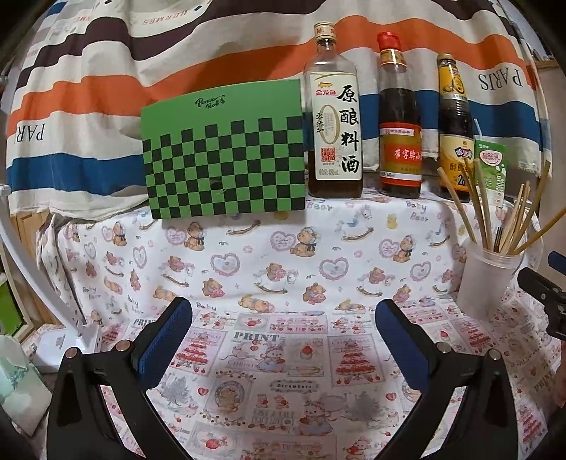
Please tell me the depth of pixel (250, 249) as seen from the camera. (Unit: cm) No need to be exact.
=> around 25 centimetres
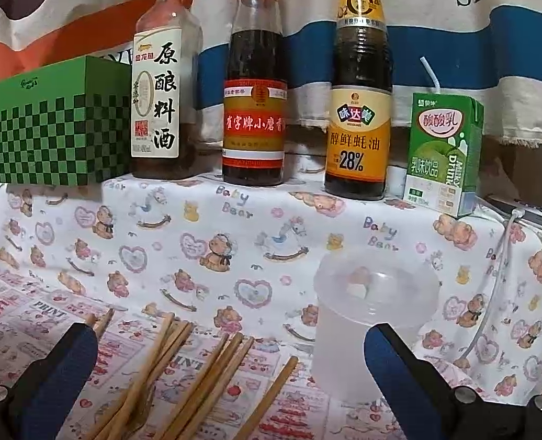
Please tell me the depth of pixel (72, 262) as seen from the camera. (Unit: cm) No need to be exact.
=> around 33 centimetres
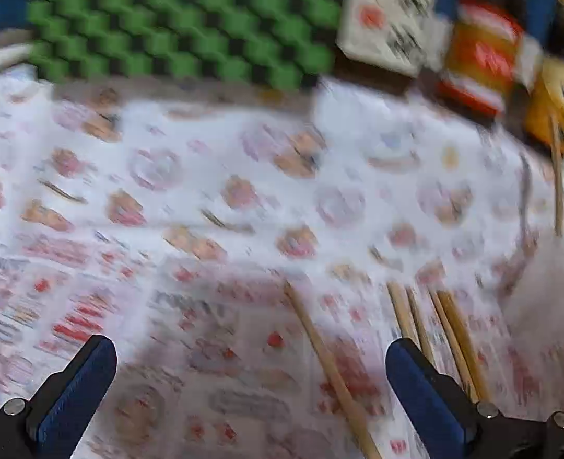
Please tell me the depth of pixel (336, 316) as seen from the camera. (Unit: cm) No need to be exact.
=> around 23 centimetres
